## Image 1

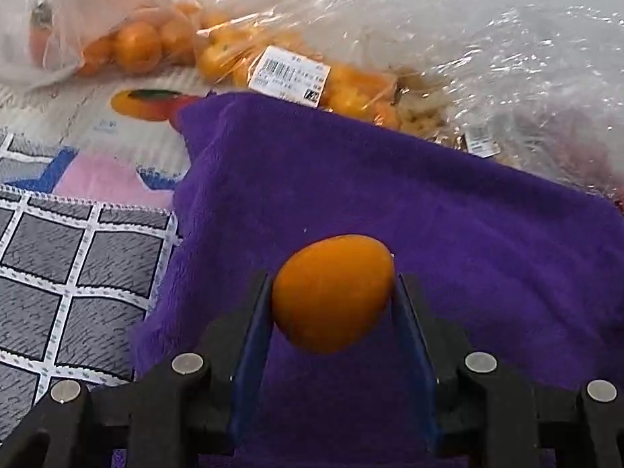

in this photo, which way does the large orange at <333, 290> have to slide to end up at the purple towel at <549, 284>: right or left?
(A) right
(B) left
A
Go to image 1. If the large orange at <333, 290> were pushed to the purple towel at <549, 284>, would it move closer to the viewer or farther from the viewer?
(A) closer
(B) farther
B
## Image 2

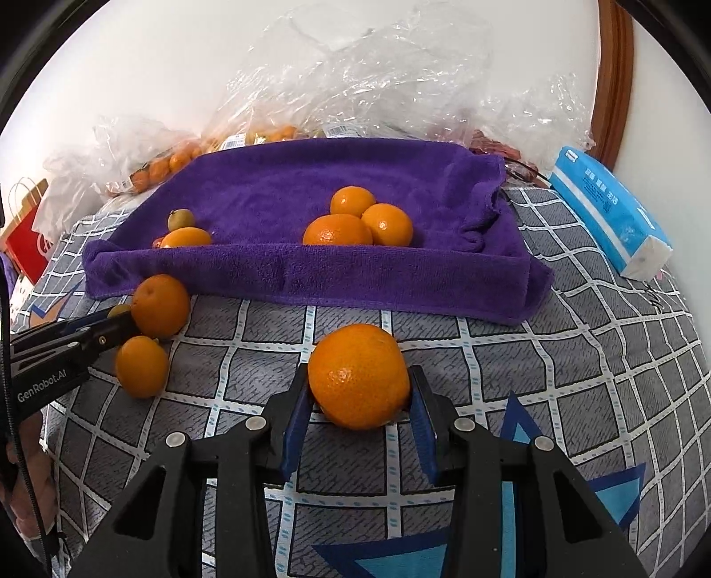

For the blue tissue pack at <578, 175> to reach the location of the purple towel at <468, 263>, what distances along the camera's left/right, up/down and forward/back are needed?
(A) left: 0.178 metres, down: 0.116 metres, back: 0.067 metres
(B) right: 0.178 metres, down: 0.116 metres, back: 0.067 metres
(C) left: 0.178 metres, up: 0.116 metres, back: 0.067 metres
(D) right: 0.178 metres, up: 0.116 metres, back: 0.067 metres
A
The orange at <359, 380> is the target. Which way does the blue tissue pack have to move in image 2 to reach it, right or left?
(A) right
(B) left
B
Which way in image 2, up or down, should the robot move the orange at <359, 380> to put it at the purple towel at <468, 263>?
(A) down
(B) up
B
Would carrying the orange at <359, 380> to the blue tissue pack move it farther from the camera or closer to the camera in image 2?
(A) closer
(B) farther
B
